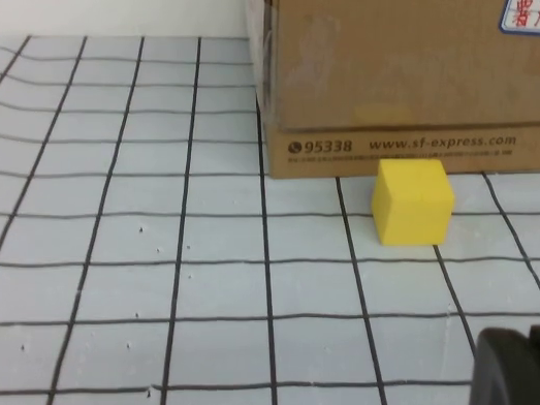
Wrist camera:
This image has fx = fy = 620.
Operator: The spot at <198, 43> and the yellow cube at <414, 201>: which one is nearer to the camera?
Robot: the yellow cube at <414, 201>
Operator: what depth is the spot at <173, 317> at
Round it.
Robot: 32 centimeters
Operator: how far is the yellow cube at <414, 201> from the spot at <198, 43> in real life
Round it.
Robot: 32 centimeters
Operator: distance camera the spot at <154, 376>
Round it.
Robot: 30 centimeters
Operator: So is the spot at <146, 103> further from the camera than 27 centimeters, would you say? Answer yes or no.
Robot: yes
Operator: Calculate the distance from the spot at <146, 103> to the spot at <173, 317>. Round it.
Robot: 23 centimeters
